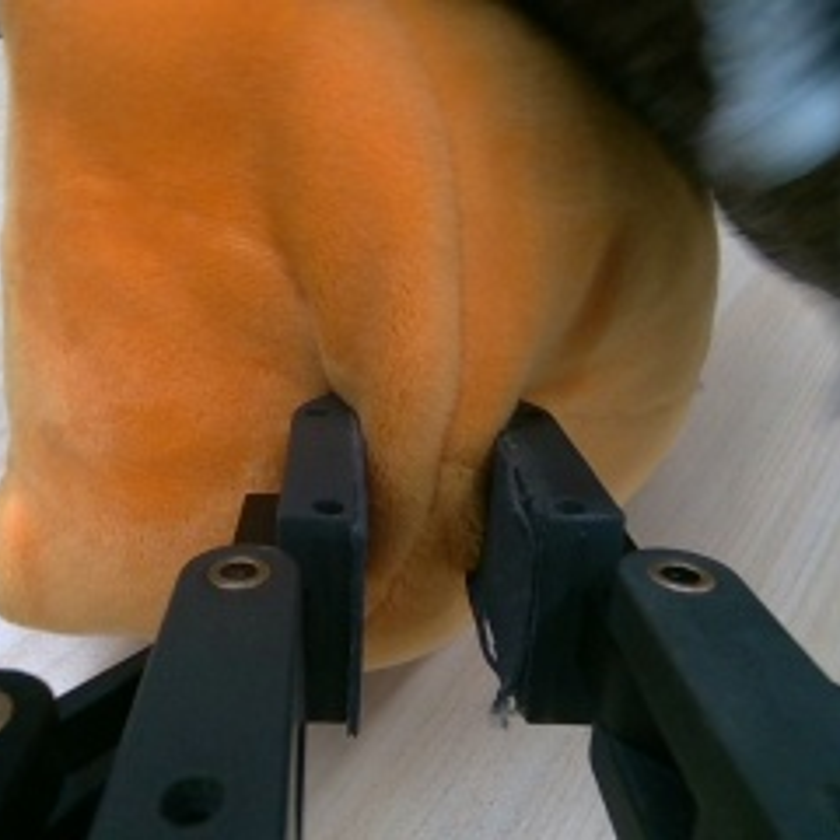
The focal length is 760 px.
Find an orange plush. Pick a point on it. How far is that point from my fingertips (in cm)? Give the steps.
Where the fingertips would meet: at (418, 470), depth ≈ 11.4 cm
Orange plush: at (341, 201), depth ≈ 9.5 cm
Forward = object depth - fingertip depth = 9.5 - 11.4 = -1.9 cm
Right of the fingertips ≈ -1.1 cm
Down from the fingertips ≈ -3.5 cm
Straight-line distance = √(forward² + right² + down²) = √((-1.9)² + (-1.1)² + (-3.5)²) = 4.1 cm
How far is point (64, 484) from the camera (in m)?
0.10
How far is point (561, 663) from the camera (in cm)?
7.9
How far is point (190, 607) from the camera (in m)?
0.07
